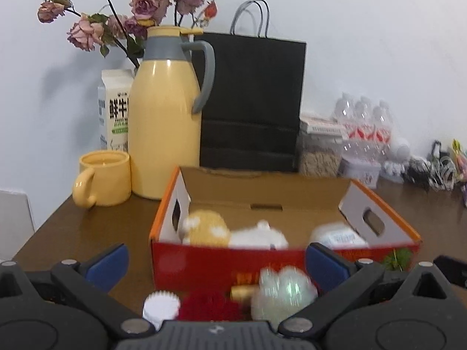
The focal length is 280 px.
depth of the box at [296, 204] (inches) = 20
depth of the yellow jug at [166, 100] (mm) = 447
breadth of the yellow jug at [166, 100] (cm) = 13
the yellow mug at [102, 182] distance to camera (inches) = 17
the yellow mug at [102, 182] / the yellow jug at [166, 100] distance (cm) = 18
